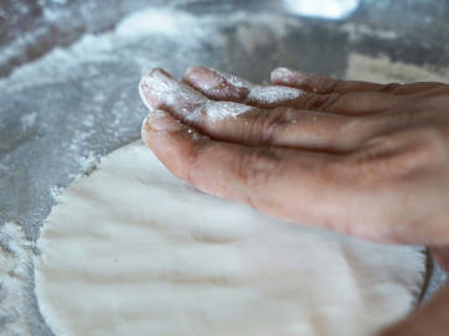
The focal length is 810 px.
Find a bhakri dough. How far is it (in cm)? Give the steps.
Position in the image: (207, 287)
Edges: (36, 260), (401, 316)
Size in the image = sqrt((401 - 36)^2 + (316 - 260)^2) = 369 px
Real size ≈ 11.3 cm
Distance from the camera = focal length * real size / size in the image = 810 * 11.3 / 369 = 24.8 cm
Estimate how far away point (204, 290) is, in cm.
24.8
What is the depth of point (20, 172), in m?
0.32
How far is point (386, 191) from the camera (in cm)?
23.0
